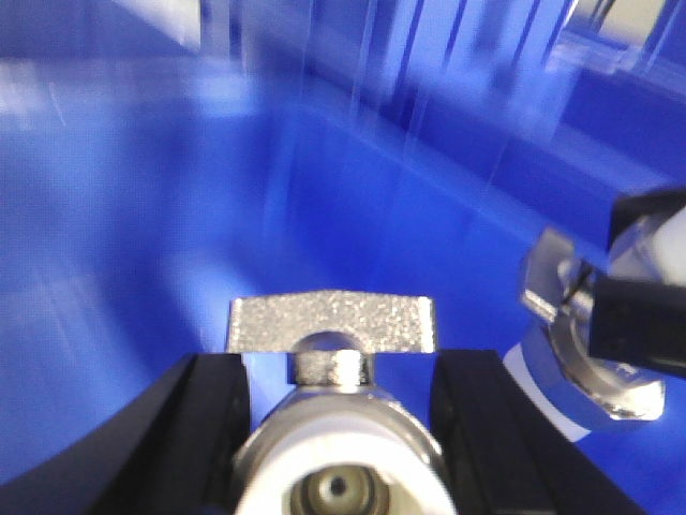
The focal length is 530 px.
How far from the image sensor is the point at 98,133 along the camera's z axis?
13.60 inches

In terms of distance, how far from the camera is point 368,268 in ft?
1.305

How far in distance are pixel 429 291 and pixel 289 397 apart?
274mm

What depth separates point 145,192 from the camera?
39.4 centimetres

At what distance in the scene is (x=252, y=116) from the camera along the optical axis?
16.13 inches

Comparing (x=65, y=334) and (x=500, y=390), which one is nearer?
(x=500, y=390)

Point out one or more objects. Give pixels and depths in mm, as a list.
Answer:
- blue box (161, 268): 433 mm
- valve (332, 325): 100 mm

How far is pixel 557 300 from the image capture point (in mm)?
225

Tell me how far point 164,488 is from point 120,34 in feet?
2.133

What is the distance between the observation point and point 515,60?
25.71 inches

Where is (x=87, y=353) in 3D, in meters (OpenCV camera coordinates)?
(-0.163, 0.080, 0.358)

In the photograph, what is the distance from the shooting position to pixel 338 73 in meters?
0.528

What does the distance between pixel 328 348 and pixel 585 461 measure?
0.141 feet

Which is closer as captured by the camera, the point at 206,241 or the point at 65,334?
the point at 65,334

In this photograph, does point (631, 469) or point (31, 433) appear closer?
point (631, 469)

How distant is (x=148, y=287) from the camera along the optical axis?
41.5 centimetres

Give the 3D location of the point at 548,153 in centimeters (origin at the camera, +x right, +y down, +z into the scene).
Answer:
(16.3, -6.0, 40.0)

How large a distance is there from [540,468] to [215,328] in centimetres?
34.6
